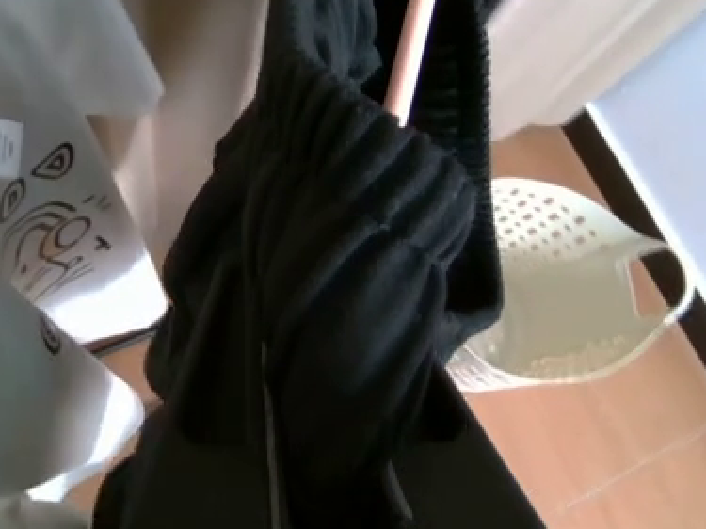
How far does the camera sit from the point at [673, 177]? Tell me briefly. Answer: Roughly 151 cm from the viewpoint.
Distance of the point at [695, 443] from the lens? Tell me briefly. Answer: Somewhere near 151 cm.
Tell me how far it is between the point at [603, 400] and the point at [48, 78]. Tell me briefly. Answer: Looks like 142 cm.
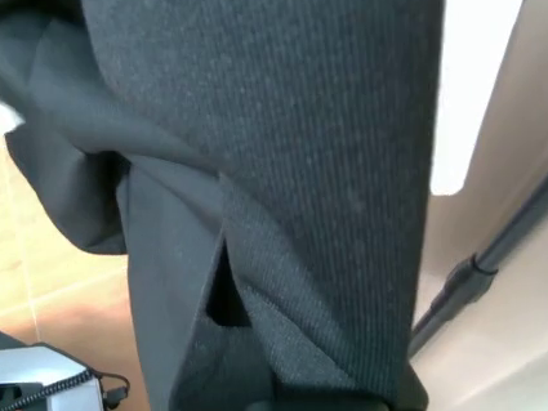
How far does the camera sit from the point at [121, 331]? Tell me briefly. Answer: Roughly 114 cm from the viewpoint.
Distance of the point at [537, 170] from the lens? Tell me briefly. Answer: Somewhere near 60 cm.
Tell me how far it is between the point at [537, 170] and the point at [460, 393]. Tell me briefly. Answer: Looks like 58 cm.
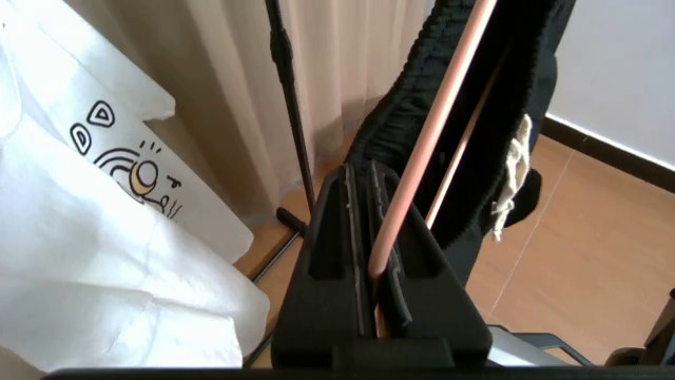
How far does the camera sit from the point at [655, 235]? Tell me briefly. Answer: Roughly 121 cm from the viewpoint.
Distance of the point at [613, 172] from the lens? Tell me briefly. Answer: Somewhere near 136 cm.
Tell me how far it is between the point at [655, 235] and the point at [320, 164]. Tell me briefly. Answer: Looks like 123 cm.
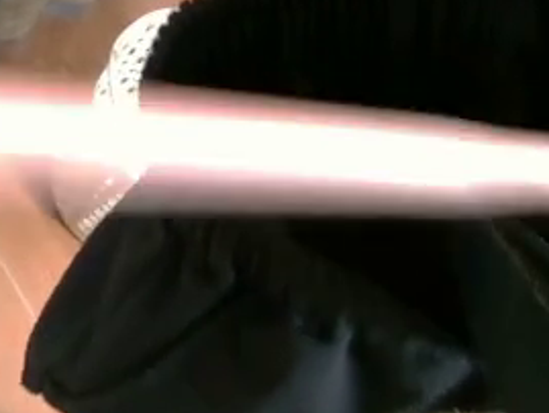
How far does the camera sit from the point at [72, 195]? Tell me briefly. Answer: Roughly 114 cm from the viewpoint.
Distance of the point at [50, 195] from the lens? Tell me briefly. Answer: Somewhere near 122 cm.
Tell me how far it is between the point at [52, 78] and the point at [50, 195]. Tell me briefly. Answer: Looks like 24 cm.
